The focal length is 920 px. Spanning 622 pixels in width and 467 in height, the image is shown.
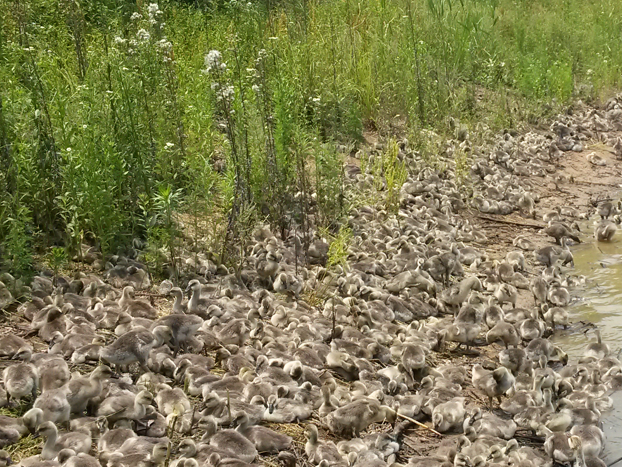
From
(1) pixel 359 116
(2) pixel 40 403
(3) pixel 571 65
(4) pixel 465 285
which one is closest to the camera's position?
(2) pixel 40 403

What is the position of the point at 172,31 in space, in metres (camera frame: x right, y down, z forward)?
(-1.59, -2.35, 10.91)

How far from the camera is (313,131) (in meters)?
8.80

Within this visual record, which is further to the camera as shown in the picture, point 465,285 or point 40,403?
point 465,285

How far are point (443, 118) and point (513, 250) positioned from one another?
10.2 feet

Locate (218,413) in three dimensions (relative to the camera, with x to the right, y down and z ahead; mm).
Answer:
(-456, 914, 4860)

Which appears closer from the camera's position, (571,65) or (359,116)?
(359,116)

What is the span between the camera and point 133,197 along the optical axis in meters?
6.73

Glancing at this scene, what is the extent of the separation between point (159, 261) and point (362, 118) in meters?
4.38

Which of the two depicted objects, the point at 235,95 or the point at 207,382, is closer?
the point at 207,382

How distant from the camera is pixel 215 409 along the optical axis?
16.0 ft

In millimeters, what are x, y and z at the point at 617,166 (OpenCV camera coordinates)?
(3977, -863, 11494)

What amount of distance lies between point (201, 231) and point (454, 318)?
2022 mm

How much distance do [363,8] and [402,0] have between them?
79 centimetres

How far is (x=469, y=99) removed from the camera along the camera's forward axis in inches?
464

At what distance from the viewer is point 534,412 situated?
212 inches

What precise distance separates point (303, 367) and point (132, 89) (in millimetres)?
2855

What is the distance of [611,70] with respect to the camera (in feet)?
48.2

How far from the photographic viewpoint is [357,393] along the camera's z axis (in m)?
5.29

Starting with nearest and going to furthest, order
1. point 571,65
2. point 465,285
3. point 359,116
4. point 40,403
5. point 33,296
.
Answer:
point 40,403 → point 33,296 → point 465,285 → point 359,116 → point 571,65

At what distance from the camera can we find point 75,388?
472cm

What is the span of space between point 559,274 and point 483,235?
0.98m

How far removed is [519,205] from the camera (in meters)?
9.32
